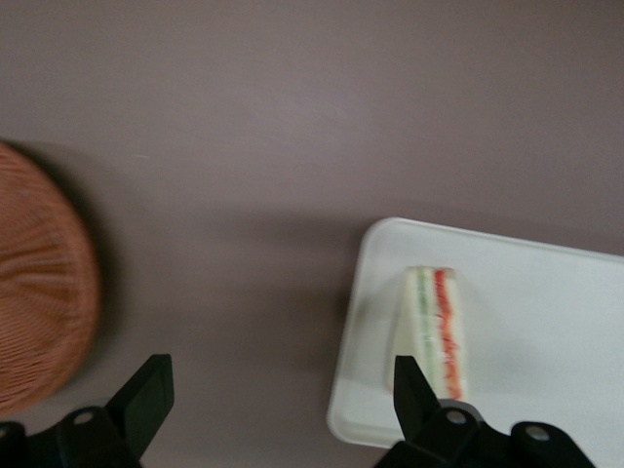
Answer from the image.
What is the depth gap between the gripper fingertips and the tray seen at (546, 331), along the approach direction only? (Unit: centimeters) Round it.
24 centimeters
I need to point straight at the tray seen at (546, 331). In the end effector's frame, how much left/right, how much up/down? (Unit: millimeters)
right by 268 millimeters; down by 90 millimeters
